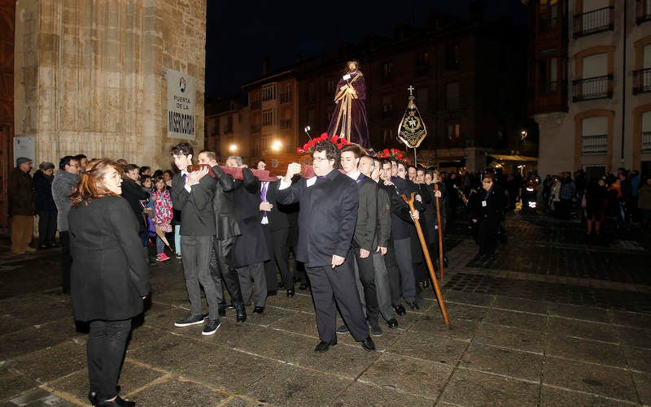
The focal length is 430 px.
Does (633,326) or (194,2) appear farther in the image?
(194,2)

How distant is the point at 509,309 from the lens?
557 centimetres

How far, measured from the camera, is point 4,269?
7.44m

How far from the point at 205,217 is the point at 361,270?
1818 mm

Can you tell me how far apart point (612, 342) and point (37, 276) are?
8086mm

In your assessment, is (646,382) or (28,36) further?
(28,36)

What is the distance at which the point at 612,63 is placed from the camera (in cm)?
2358

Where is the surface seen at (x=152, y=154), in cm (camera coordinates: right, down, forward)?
(-421, -119, 1045)

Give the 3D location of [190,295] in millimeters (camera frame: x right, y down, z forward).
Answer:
(-1560, 1059, 4945)

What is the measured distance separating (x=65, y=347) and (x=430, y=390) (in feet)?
11.5

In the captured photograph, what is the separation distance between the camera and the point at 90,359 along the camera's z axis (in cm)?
315

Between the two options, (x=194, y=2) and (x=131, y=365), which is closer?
(x=131, y=365)

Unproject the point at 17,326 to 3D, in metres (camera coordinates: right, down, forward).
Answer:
(-3.42, 1.37, 4.77)

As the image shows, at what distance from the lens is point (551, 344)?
4391mm

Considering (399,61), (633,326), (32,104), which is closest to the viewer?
(633,326)

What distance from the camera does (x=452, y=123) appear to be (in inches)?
1310

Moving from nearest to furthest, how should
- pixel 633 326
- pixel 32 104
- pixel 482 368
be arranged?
pixel 482 368, pixel 633 326, pixel 32 104

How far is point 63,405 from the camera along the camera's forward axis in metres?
3.23

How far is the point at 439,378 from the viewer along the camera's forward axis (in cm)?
365

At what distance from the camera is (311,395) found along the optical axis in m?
3.36

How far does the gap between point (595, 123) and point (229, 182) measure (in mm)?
26238

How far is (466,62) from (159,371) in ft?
107

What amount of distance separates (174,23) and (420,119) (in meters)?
6.58
